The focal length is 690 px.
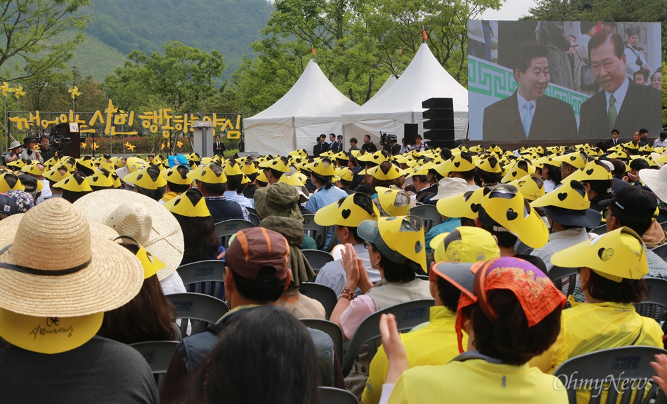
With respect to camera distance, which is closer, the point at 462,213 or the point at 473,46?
the point at 462,213

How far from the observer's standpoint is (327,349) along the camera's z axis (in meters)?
2.62

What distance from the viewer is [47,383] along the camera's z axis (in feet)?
6.75

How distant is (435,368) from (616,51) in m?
28.9

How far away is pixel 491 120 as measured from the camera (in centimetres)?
2584

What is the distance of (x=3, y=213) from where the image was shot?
494cm

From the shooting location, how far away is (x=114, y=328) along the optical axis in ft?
9.00

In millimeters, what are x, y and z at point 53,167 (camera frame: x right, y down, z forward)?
(-4409, -540, 10906)

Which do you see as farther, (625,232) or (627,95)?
(627,95)

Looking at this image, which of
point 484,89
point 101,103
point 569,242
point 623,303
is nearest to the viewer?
point 623,303

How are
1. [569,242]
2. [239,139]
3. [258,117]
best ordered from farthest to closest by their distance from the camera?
[239,139], [258,117], [569,242]

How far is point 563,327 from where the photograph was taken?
3.04 m

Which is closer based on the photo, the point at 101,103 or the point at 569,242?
the point at 569,242

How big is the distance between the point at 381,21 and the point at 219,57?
26469 mm

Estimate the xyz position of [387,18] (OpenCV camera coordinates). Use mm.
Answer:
(3227, -10909, 41188)

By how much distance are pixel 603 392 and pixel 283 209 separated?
364 centimetres

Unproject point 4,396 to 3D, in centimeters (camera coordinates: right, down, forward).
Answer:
(-96, 56, 202)

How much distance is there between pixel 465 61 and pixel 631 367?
142 feet

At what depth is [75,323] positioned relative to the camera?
6.88 feet

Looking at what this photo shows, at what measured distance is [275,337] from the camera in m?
1.61

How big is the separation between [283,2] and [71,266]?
44516 mm

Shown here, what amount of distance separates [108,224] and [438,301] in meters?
1.93

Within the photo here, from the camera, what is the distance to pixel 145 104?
54.1 meters
